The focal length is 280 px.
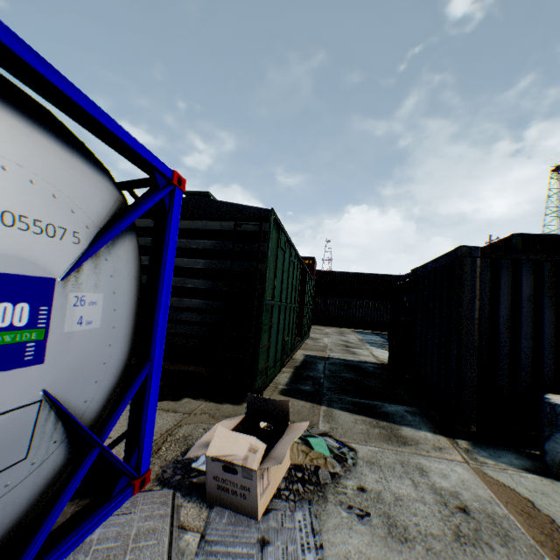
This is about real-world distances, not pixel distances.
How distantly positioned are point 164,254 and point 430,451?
4.23m

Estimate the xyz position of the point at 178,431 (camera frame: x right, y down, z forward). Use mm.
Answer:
(-1361, 2027, 3738)

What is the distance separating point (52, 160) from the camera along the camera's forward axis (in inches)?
67.8

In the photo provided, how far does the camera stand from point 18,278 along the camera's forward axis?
4.79ft

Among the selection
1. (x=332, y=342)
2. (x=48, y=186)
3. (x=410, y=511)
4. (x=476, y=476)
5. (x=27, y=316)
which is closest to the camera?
(x=27, y=316)

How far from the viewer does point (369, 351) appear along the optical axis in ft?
43.2

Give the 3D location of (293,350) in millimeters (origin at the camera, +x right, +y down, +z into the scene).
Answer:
(450, 2337, 9289)

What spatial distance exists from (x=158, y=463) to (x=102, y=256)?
2332 mm

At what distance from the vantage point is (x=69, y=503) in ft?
7.67

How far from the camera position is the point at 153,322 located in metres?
2.70

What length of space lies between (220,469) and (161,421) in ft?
6.60

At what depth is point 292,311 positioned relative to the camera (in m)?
8.93

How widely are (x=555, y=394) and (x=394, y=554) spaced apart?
3.85 m

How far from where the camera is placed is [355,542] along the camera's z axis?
2.19m

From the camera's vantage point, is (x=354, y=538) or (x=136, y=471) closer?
(x=354, y=538)

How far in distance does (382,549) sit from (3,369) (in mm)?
2819

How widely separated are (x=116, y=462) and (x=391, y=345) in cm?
865

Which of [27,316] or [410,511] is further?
[410,511]

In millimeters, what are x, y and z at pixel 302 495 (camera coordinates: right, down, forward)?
(214, 2069, 2686)

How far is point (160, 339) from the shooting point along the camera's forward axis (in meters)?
2.73

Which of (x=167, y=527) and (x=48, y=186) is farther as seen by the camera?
(x=167, y=527)

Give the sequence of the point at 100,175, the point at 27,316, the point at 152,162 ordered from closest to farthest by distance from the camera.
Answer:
the point at 27,316, the point at 100,175, the point at 152,162

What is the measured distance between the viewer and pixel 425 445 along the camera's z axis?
396cm
